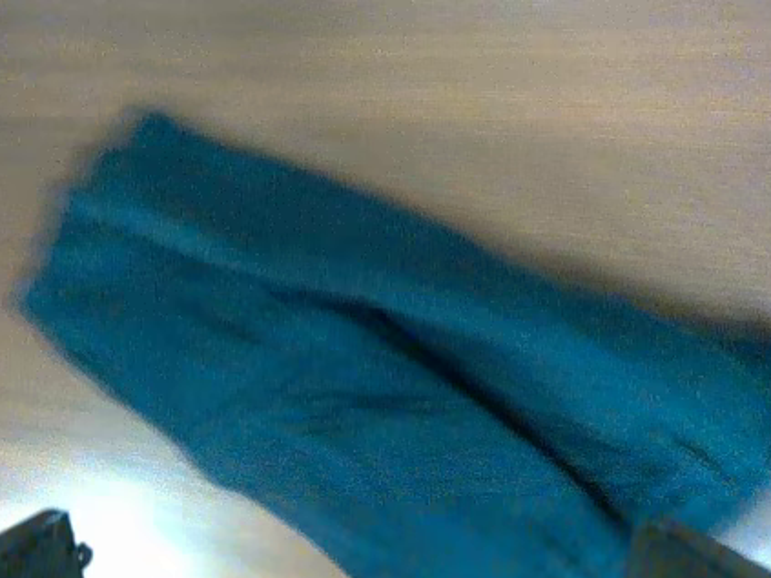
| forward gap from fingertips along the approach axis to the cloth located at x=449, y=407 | 24.3 cm |
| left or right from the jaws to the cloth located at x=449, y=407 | right |
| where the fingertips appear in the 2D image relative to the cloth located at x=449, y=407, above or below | below |
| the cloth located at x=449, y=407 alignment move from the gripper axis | 5.9 cm to the right, 12.8 cm down |
